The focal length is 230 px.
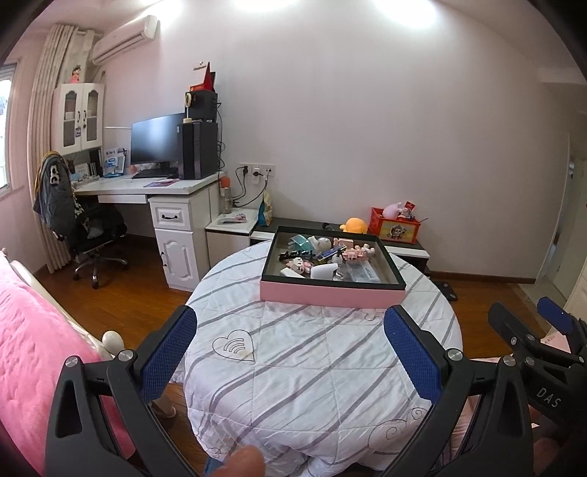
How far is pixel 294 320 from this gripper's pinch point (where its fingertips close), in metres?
0.262

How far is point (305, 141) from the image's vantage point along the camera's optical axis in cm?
143.1

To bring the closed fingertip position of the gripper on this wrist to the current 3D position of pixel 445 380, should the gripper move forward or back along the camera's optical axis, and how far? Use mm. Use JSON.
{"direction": "back", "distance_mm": 78}

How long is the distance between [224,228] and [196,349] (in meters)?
1.128

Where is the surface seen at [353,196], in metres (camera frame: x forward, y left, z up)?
(1.554, -0.471, 0.322)

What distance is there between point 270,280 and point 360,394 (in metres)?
0.246

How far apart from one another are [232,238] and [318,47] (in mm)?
1451

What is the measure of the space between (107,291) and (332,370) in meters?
1.733

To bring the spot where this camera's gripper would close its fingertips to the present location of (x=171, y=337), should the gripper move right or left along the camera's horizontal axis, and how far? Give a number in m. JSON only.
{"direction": "left", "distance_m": 0.049}

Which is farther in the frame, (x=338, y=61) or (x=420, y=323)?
(x=338, y=61)

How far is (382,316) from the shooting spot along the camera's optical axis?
38.8cm

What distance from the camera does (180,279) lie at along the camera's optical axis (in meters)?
1.385

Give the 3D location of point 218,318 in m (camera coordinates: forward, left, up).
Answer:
(0.359, 0.120, -0.133)

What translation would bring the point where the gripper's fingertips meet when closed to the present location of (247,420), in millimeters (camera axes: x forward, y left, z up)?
(84, 51, -190)

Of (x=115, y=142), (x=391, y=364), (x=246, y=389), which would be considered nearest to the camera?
(x=246, y=389)

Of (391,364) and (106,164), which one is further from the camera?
(106,164)

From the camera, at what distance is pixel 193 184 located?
3.849 feet

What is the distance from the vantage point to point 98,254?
141.3 cm

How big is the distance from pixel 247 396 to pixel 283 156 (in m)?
1.480

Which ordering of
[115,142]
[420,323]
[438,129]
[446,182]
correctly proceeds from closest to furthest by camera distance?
[420,323] < [438,129] < [446,182] < [115,142]

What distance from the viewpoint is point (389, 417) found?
8.03 inches

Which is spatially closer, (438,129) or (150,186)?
(150,186)

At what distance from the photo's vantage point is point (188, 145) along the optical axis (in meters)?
1.182

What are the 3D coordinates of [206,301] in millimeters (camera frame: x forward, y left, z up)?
(393, 153, -113)

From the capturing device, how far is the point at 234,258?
1.775ft

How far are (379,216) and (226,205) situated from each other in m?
1.052

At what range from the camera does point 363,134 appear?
136.1 cm
